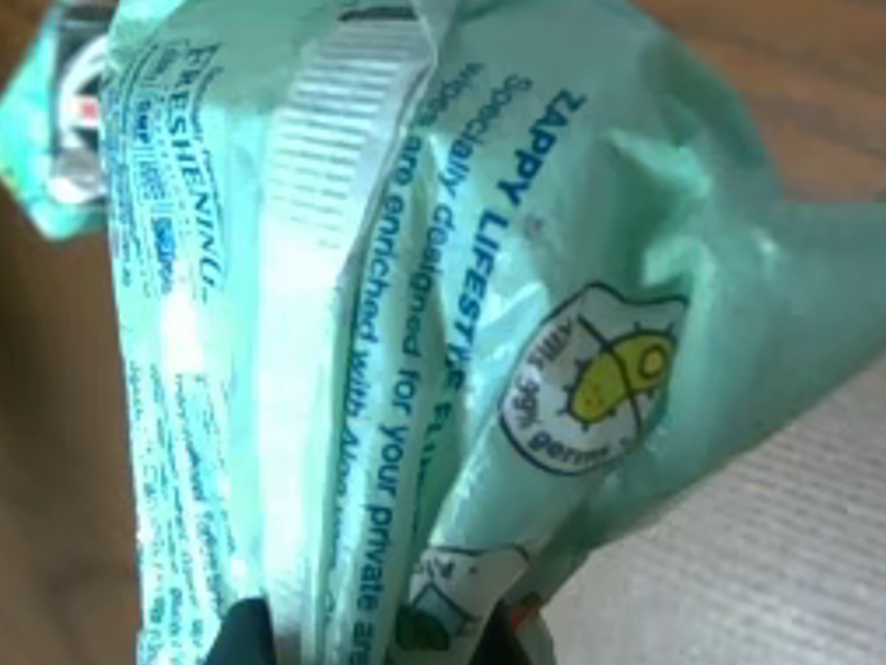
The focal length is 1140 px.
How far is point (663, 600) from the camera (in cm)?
30.1
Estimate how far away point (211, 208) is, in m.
0.092
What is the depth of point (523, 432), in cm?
7.8
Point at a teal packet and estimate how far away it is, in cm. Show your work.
Position in the image: (36, 138)
Opposite edges: (38, 225), (45, 8)
Span in pixels = √((45 − 38)² + (225 − 8)²) = 217 px
Physical span ≈ 7.5 cm
Distance from the camera = focal length × physical span ÷ span in pixels = 1140 × 7.5 ÷ 217 = 39.4 cm
